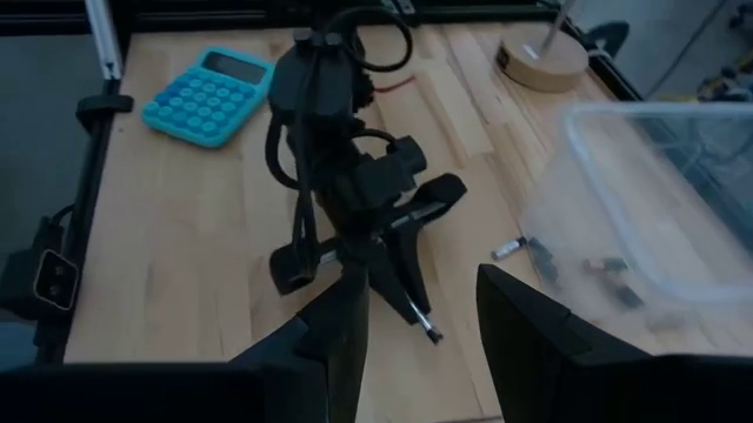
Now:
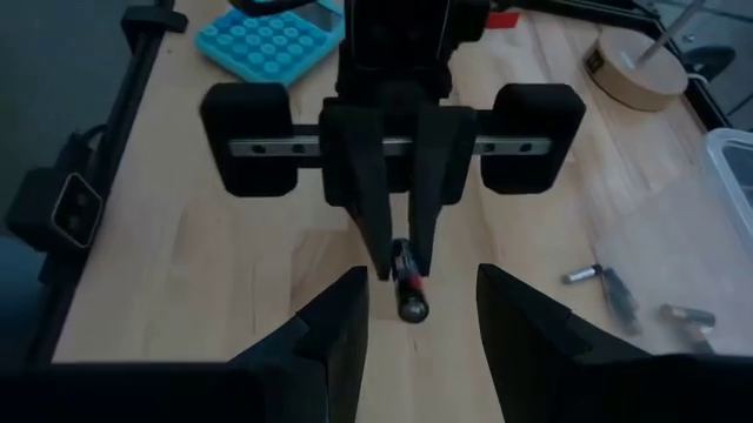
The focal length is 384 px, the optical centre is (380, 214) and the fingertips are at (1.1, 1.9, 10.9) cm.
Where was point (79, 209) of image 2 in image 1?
[58, 279]
